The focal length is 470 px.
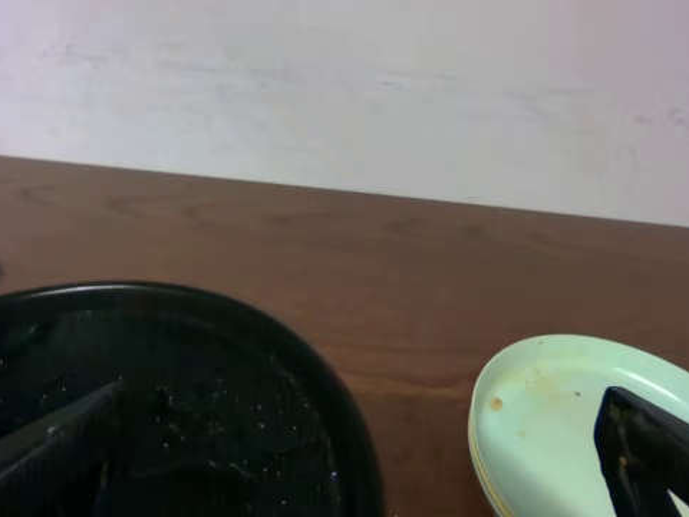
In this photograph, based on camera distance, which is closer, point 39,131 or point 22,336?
point 22,336

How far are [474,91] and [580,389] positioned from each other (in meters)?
0.36

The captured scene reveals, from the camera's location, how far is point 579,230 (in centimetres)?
56.8

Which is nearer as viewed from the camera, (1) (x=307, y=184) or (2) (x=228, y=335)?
(2) (x=228, y=335)

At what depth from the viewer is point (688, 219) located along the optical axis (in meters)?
0.59

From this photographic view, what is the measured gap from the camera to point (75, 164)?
0.64m

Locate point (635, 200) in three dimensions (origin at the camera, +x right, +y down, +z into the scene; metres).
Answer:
(0.377, -0.075, 0.586)

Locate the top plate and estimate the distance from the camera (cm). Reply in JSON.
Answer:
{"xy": [580, 430], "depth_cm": 29.2}

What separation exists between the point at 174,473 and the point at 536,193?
0.52 meters

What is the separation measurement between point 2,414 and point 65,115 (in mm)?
445

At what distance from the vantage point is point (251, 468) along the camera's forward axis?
0.26 metres

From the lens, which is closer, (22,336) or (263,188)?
(22,336)

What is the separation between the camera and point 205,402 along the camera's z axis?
0.30 metres

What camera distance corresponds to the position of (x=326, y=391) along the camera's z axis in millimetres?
307

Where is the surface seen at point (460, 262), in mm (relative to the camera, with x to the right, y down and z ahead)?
(121, 4, 483)

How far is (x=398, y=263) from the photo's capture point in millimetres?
472

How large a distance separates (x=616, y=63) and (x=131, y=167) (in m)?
0.61

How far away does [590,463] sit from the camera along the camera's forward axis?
273 mm
